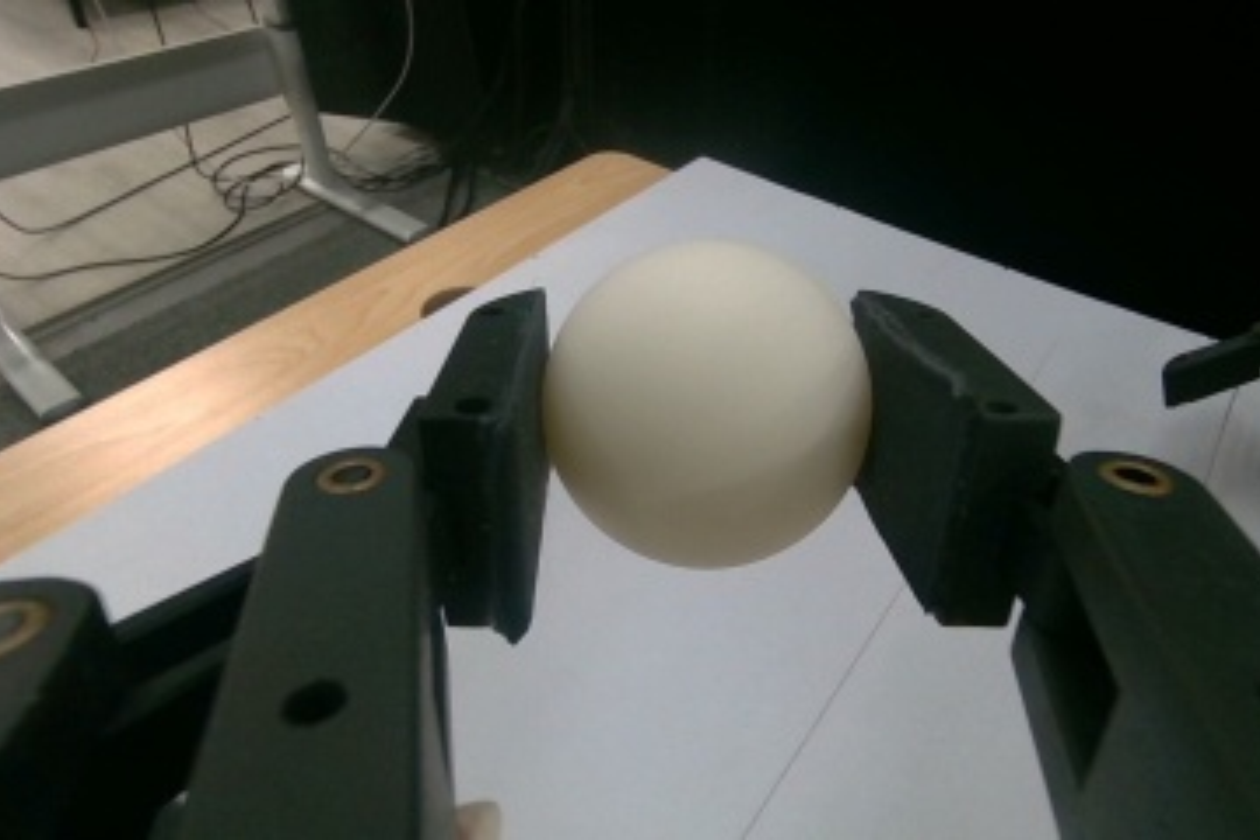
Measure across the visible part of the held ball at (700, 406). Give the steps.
Physical size ≈ 4.3 cm
Endpoints: (547, 406), (869, 406)
Size in the image = 869 − 547 = 322 px
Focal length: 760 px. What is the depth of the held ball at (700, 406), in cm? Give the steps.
Depth = focal length × physical size ÷ size in the image = 760 × 4.3 ÷ 322 = 10.1 cm
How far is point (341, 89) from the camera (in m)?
1.878
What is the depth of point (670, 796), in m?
0.255
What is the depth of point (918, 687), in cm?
28.8
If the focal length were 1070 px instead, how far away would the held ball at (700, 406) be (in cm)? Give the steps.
Depth = focal length × physical size ÷ size in the image = 1070 × 4.3 ÷ 322 = 14.3 cm
